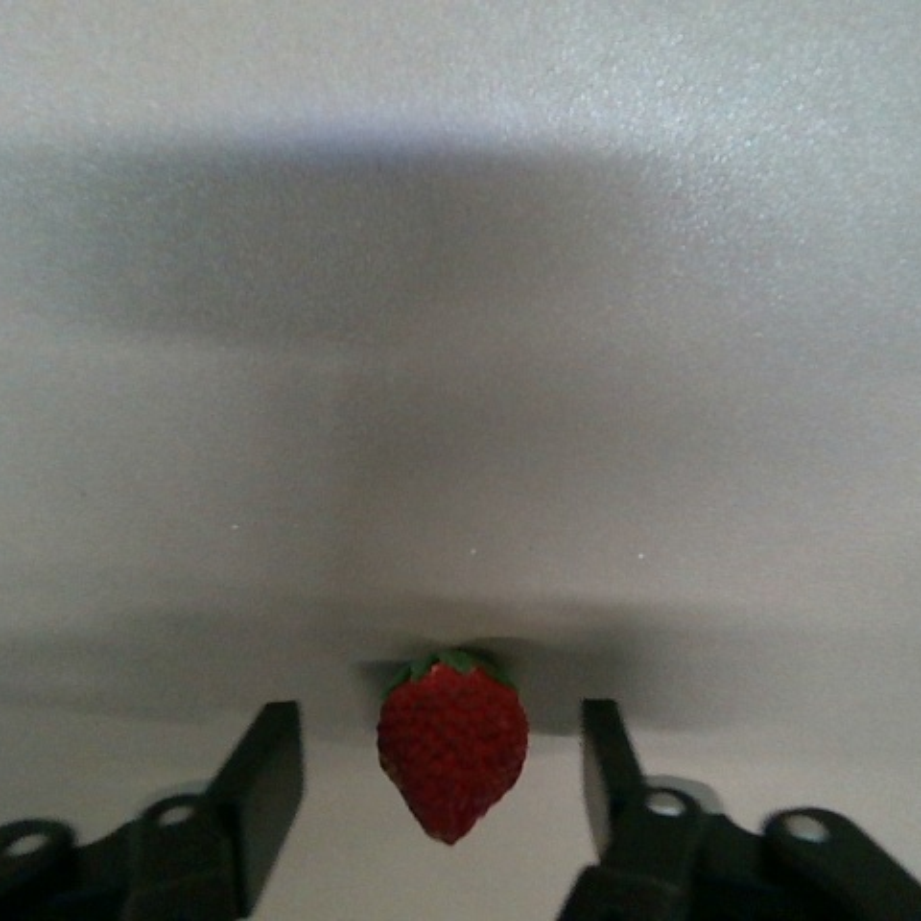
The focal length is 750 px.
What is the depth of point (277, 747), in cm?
14.0
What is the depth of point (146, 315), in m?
0.141
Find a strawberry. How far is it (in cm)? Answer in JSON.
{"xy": [453, 720], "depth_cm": 14.7}
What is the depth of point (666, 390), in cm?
14.2
